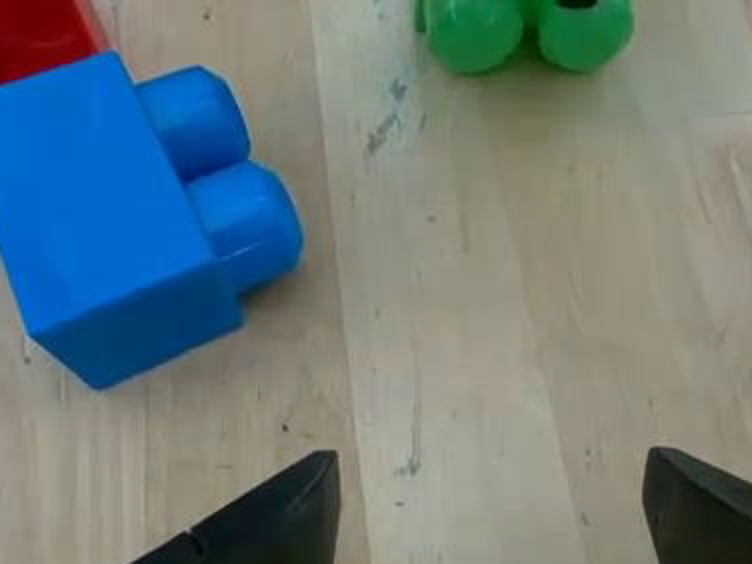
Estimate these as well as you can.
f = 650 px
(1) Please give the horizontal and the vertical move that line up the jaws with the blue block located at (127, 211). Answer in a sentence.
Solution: Go 2.9 in to the left and 1.5 in up.
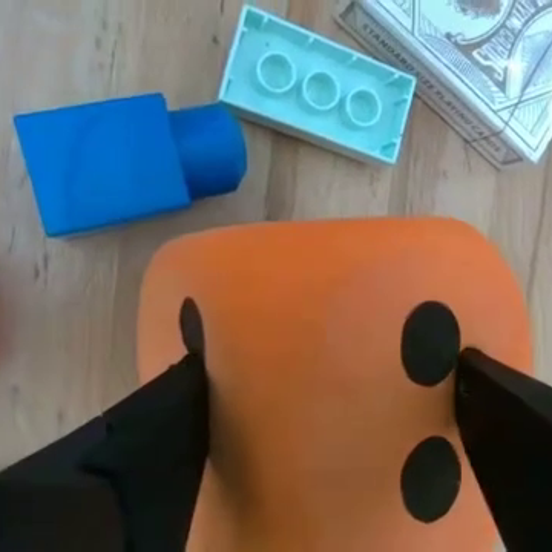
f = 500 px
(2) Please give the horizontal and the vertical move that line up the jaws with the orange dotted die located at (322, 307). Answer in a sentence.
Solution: Go 0.1 in to the left and 0.8 in up.
